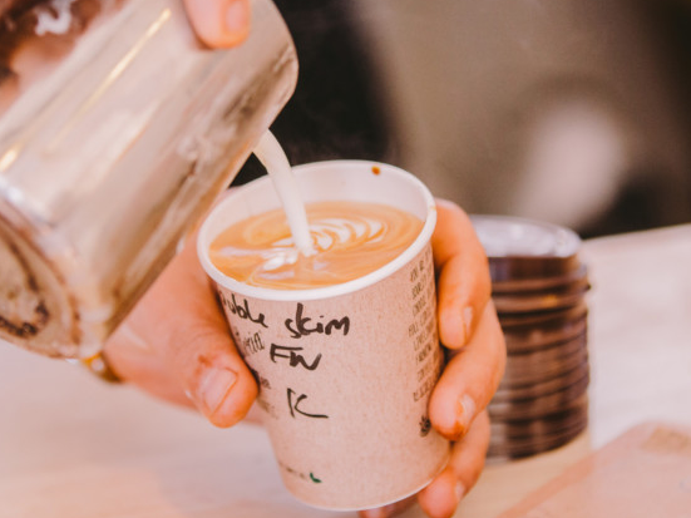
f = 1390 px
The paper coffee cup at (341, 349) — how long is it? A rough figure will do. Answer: Looks like 11 centimetres.
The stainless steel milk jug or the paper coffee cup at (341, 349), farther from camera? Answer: My answer is the paper coffee cup.
